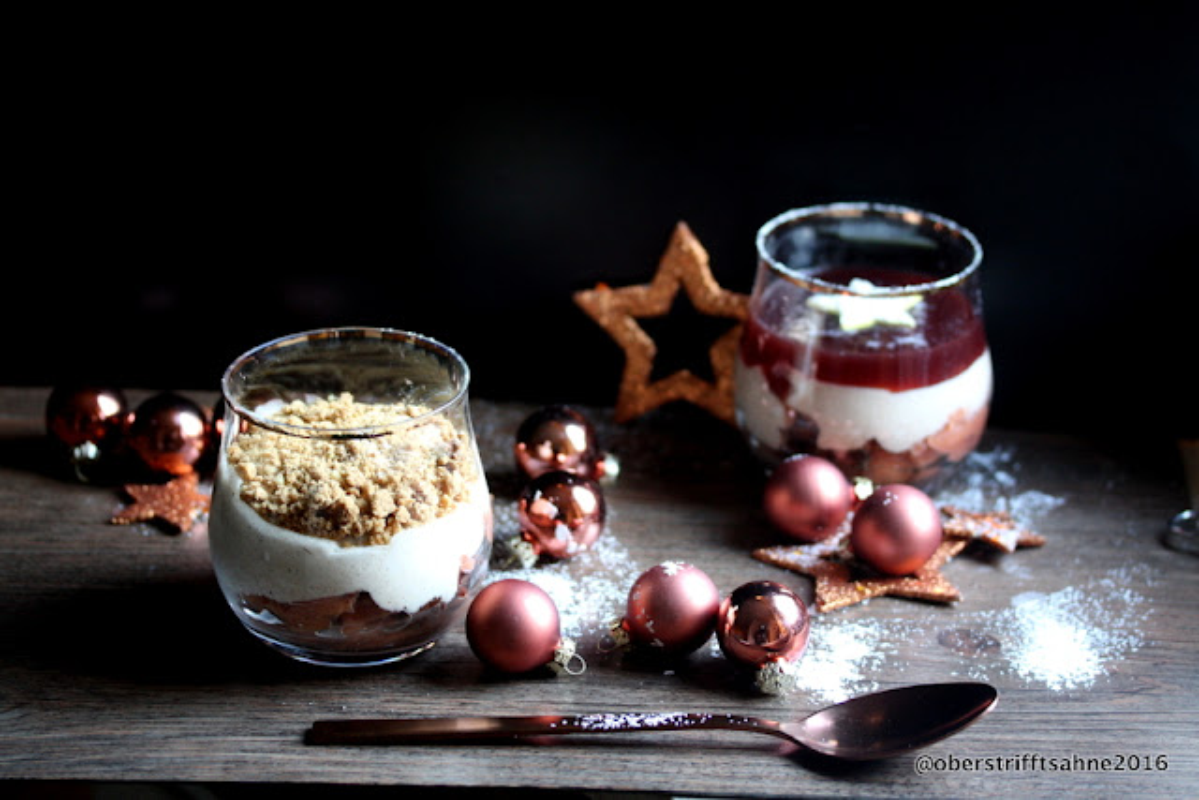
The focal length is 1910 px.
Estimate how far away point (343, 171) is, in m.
0.67
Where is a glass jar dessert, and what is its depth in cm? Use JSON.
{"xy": [347, 493], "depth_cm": 51.9}
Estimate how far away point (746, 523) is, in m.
0.62
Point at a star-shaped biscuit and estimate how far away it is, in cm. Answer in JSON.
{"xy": [860, 577], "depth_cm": 58.9}
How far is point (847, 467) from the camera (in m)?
0.62
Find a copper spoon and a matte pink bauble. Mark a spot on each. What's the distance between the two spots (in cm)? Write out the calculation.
Copper spoon: at (812, 733), depth ≈ 51.7 cm
Matte pink bauble: at (671, 607), depth ≈ 54.3 cm
Offset across the image ≈ 4.8 cm
Depth offset = 54.3 - 51.7 = 2.6 cm
Straight-line distance = sqrt(offset across the image^2 + depth offset^2) = sqrt(4.8^2 + 2.6^2) = 5.5 cm
